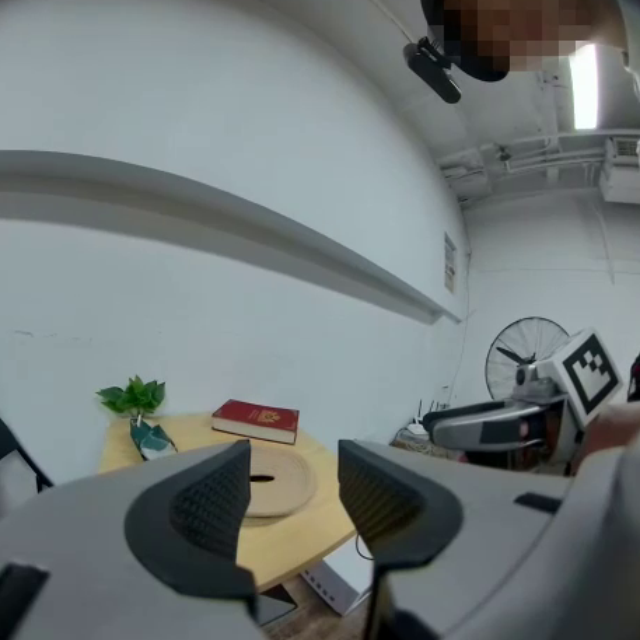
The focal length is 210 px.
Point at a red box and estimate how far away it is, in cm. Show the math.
Position in the image: (259, 420)
Edge pixels: (213, 414), (298, 428)
Apparent size = √((298 − 213)² + (428 − 414)²) = 86 px
True size ≈ 28.0 cm
Distance from the camera = focal length × true size / apparent size = 210 × 28.0 / 86 = 68.4 cm
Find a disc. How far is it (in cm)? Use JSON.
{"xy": [273, 488], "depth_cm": 35.3}
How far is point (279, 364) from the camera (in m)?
0.931
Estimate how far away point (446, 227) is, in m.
1.777
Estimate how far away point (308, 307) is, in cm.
99.9
